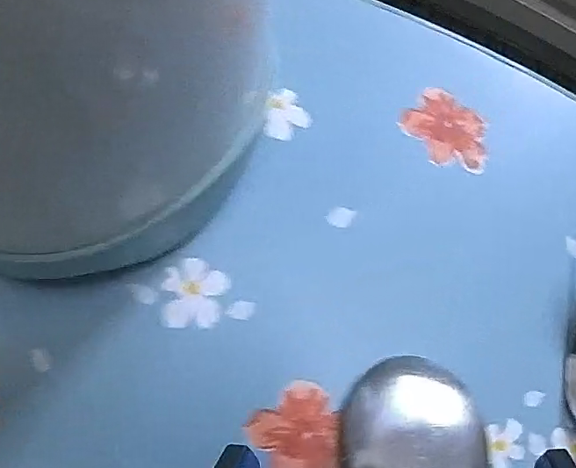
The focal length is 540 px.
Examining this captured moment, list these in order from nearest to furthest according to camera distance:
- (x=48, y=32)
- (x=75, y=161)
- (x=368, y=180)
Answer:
(x=48, y=32) < (x=75, y=161) < (x=368, y=180)

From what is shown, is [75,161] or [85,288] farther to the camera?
[85,288]

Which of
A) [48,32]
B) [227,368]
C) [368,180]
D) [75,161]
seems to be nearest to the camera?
[48,32]

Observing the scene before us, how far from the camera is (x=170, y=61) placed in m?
0.08

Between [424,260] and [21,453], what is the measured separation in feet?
0.41

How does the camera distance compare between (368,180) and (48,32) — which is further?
(368,180)

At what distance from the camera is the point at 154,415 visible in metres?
0.13

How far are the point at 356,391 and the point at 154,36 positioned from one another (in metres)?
0.10

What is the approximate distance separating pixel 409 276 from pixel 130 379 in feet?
0.27

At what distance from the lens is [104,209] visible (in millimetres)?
106

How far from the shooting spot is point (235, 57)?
0.10 meters

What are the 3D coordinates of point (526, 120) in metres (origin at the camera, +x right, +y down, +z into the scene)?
(0.080, -0.042, 0.172)

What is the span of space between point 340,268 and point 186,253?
0.137 feet

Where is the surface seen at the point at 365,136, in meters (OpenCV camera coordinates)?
(0.023, -0.030, 0.161)

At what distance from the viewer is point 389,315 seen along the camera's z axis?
0.474 ft

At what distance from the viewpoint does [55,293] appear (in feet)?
0.45

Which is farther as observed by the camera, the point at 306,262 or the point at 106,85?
the point at 306,262

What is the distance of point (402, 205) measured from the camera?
0.509 ft

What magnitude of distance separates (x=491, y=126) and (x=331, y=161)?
0.06 meters

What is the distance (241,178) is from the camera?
5.99 inches

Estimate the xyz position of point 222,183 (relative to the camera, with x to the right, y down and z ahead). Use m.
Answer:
(-0.016, -0.013, 0.135)

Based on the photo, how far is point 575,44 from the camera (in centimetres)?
73.7

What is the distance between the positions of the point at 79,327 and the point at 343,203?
0.08 meters
